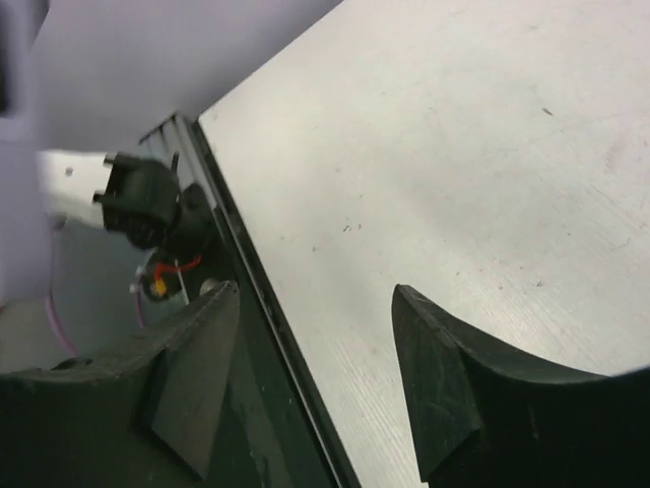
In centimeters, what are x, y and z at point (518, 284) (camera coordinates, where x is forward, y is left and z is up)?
(34.5, -16.9, -3.6)

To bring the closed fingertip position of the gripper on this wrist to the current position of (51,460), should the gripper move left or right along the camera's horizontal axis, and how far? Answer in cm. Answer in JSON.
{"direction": "left", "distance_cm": 3.3}

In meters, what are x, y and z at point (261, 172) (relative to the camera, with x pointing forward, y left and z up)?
(0.546, 0.084, 0.096)

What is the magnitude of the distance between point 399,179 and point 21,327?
2.099 ft

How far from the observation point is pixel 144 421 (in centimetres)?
7.2

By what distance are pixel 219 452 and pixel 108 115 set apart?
556 millimetres

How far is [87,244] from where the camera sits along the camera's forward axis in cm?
65.4

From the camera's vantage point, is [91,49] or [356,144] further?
[91,49]

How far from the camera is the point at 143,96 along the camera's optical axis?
65.9 cm

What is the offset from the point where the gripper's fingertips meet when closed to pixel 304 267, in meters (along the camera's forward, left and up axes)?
(0.301, 0.018, -0.010)

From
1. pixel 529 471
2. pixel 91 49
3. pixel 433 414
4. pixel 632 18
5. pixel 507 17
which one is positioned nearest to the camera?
pixel 529 471

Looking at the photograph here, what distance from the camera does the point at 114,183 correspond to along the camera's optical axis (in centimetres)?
41.0

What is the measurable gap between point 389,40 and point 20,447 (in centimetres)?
59.6

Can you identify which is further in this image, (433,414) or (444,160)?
(444,160)

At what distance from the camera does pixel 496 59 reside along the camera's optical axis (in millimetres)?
454

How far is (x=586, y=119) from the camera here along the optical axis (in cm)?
37.9

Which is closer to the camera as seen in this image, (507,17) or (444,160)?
(444,160)

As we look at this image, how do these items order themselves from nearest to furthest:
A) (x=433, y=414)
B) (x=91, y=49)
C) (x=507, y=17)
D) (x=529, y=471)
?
1. (x=529, y=471)
2. (x=433, y=414)
3. (x=507, y=17)
4. (x=91, y=49)

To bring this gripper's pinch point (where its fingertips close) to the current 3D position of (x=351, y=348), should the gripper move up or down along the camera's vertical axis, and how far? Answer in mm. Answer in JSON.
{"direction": "down", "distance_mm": 83}

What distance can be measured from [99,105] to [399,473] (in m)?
0.669

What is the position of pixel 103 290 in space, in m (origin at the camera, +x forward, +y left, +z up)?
(0.588, 0.325, -0.070)

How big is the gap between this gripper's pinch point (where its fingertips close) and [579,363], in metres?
0.261

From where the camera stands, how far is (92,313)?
576mm

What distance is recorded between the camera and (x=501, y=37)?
1.524ft

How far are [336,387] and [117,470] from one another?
328 millimetres

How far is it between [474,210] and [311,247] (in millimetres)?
179

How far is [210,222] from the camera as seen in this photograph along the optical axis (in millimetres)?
530
